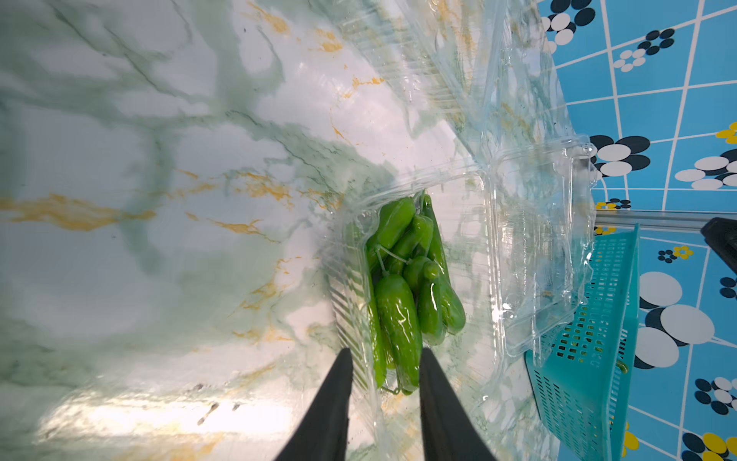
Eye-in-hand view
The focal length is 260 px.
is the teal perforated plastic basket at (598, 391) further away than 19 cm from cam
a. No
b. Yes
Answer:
b
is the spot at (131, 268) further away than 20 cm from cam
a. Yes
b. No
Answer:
b
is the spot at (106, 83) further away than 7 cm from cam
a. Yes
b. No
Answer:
a
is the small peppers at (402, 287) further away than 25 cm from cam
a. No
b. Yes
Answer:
a
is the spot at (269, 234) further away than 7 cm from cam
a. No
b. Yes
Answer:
b
